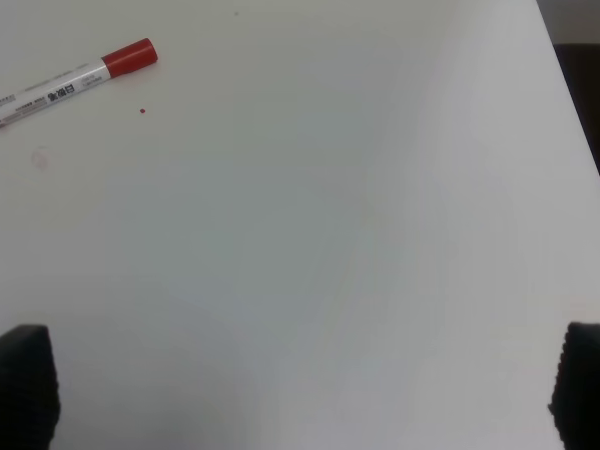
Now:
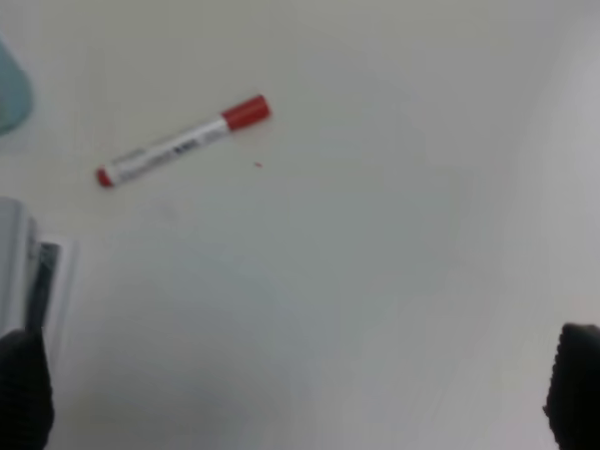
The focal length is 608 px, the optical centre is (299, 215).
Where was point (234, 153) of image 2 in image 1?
[119, 99]
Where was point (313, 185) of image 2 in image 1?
[205, 131]
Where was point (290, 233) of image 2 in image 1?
[182, 179]
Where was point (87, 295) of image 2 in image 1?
out of view
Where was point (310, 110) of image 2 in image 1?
[201, 55]
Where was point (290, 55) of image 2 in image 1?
out of view
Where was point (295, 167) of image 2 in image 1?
[186, 113]
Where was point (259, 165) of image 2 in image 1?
[147, 111]
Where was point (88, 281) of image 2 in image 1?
out of view
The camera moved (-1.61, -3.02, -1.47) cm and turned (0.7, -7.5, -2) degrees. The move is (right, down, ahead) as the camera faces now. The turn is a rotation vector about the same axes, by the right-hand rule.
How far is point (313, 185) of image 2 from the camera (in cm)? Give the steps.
Match in image 1: (205, 131)
Lens distortion: small
Without the rotation = (205, 131) rotated by (-0.7, 7.5, 2) degrees = (288, 138)
Parallax in y = 138 - 185 = -47 px
Pixels from centre = 138 - 215 = -77 px
Depth = (focal length × move down - pixels from centre × move ahead) / parallax = (608 × (-3.02) - (-77) × (-1.47)) / (-47) = (-1836.16 - 113.19) / (-47) = -1949.35 / (-47) = 41.5 cm
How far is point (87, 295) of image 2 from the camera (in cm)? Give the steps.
Match in image 1: out of view, so can't triangulate
Estimated depth ≈ 38.7 cm
